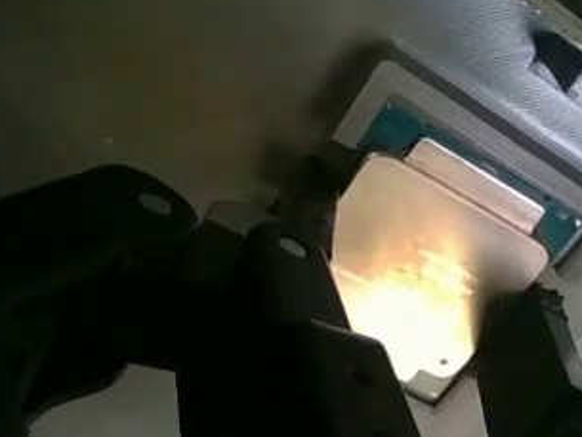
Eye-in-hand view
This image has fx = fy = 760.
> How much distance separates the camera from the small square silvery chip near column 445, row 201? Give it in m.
Maybe 0.143 m.
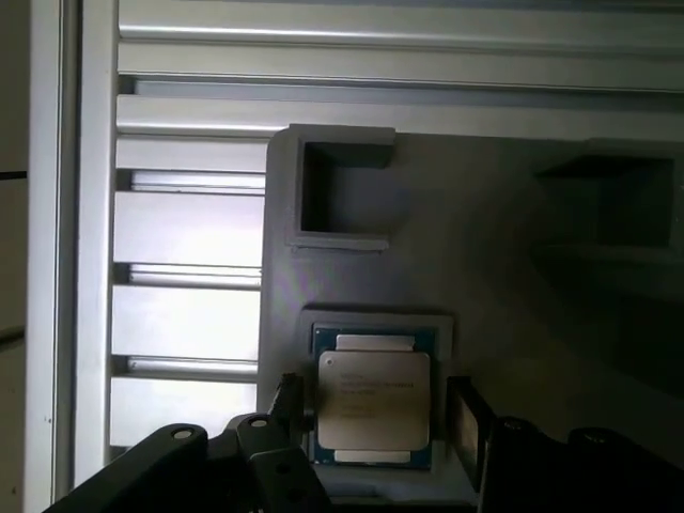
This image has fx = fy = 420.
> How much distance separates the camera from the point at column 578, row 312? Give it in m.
Maybe 0.170 m.
